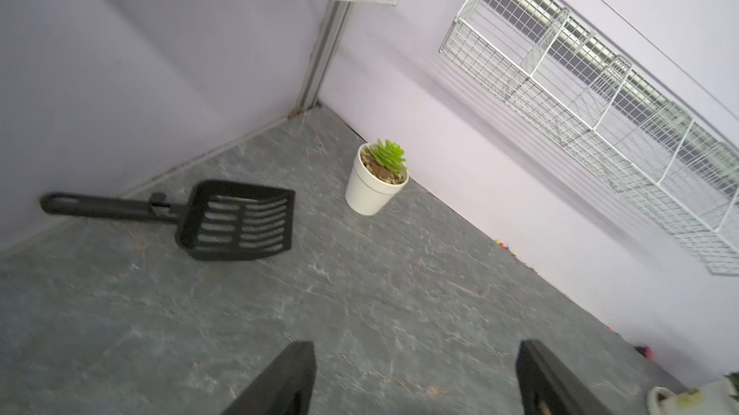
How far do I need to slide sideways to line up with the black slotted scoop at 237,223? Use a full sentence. The left/right gap between the gripper fingers and the black slotted scoop at 237,223 measures 0.219 meters left.
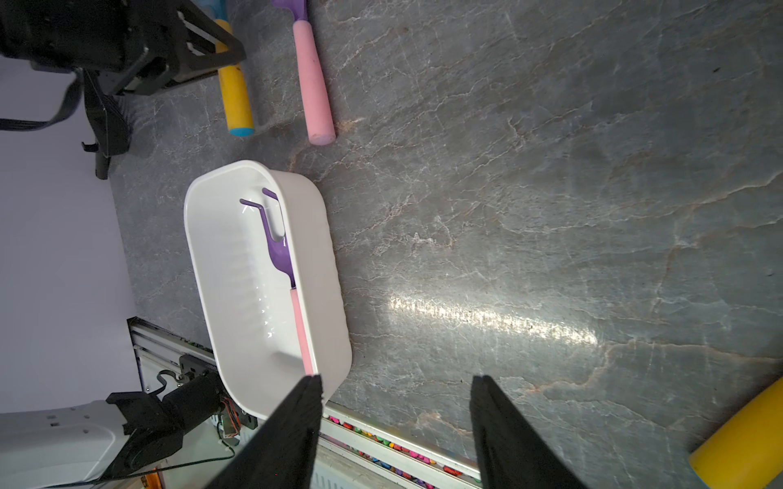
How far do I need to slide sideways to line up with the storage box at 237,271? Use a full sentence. The left/right gap between the gripper fingers and the storage box at 237,271 measures 0.193 meters left.
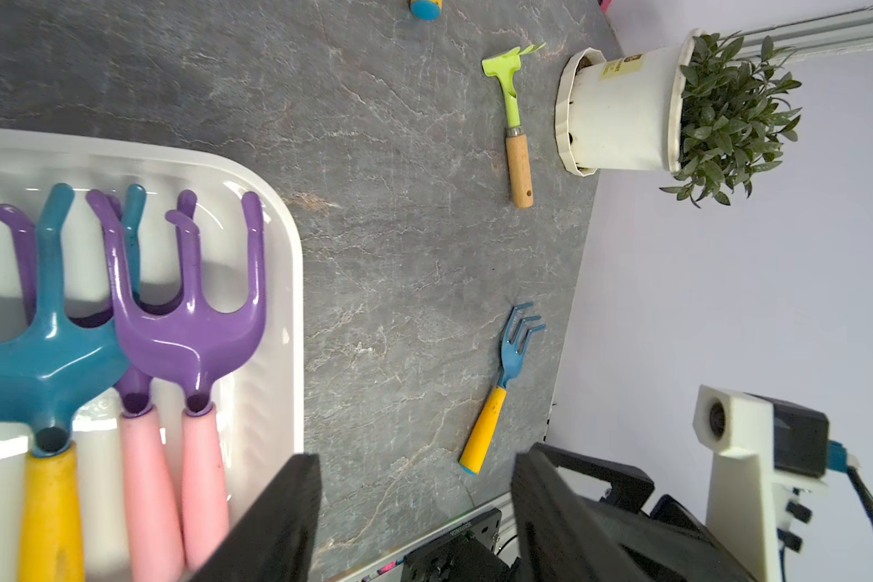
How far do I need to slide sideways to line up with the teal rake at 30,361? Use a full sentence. The left/right gap between the gripper fingers and the teal rake at 30,361 measures 0.165 meters left.
